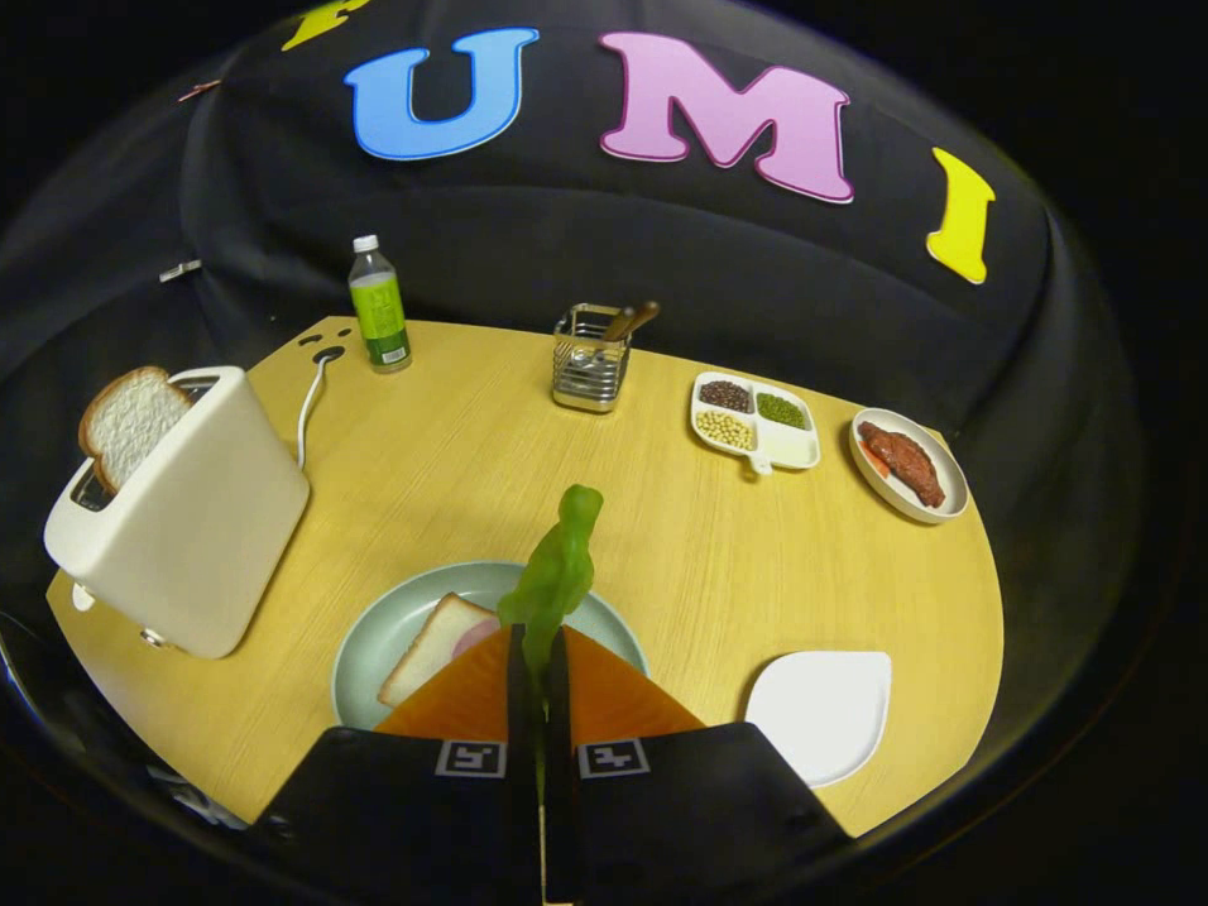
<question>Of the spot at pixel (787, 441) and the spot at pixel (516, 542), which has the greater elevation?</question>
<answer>the spot at pixel (787, 441)</answer>
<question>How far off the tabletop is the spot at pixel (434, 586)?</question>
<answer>about 2.8 cm</answer>
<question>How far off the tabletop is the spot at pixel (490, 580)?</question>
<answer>about 2.5 cm</answer>
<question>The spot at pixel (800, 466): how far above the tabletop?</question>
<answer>about 2.0 cm</answer>
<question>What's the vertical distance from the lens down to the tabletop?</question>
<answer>about 29.4 cm</answer>
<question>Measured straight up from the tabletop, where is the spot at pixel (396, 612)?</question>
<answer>about 2.4 cm</answer>
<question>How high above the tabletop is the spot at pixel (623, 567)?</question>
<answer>about 0.0 cm</answer>
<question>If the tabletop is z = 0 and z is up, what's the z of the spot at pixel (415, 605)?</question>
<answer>about 2.1 cm</answer>
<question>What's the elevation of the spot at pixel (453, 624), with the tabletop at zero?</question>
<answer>about 2.9 cm</answer>
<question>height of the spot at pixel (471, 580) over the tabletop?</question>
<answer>about 2.7 cm</answer>
